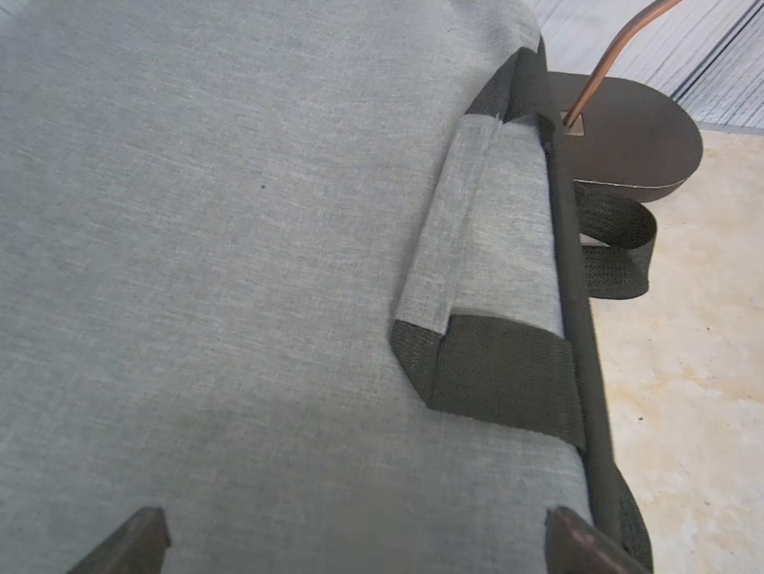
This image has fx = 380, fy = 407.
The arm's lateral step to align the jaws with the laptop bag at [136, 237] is 3 inches left.
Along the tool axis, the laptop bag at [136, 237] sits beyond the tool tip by 3 inches.
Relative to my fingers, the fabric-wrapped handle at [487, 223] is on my right.
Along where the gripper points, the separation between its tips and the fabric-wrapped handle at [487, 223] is 4 inches.
